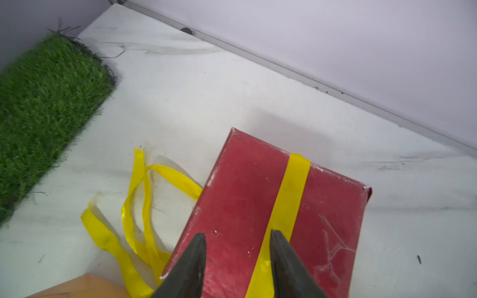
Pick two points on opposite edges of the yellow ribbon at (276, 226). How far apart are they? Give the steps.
Actual size ≈ 2.0 cm
Endpoints: (268, 224), (292, 232)
Size in the image = sqrt((292 - 268)^2 + (232 - 224)^2) = 25 px
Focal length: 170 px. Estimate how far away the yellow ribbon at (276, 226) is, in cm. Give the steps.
Distance from the camera = focal length * actual size / size in the image = 170 * 2.0 / 25 = 13.6 cm
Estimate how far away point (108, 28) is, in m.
0.36
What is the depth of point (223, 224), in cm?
14.2
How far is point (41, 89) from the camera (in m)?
0.28
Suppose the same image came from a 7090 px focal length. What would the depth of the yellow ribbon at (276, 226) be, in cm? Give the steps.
Distance from the camera = focal length * actual size / size in the image = 7090 * 2.0 / 25 = 567.2 cm
